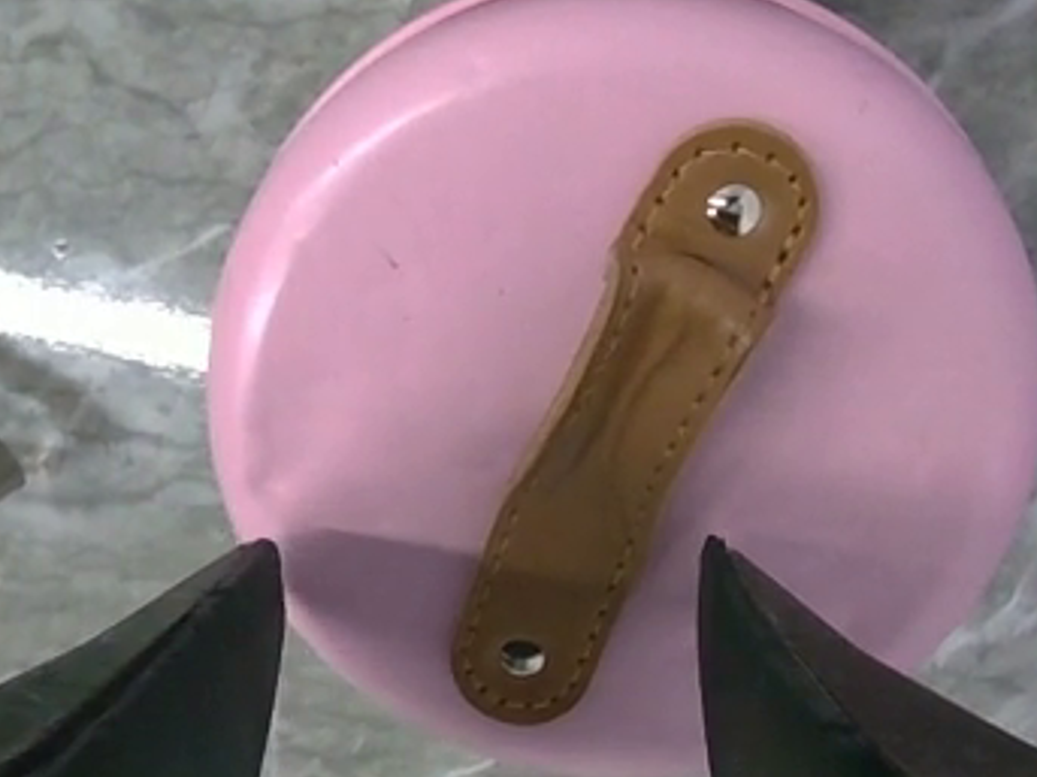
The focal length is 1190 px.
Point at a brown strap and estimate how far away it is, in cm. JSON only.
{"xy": [639, 418], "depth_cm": 13.3}
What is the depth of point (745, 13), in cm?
13.1
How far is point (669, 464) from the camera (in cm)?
13.5
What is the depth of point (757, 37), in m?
0.13
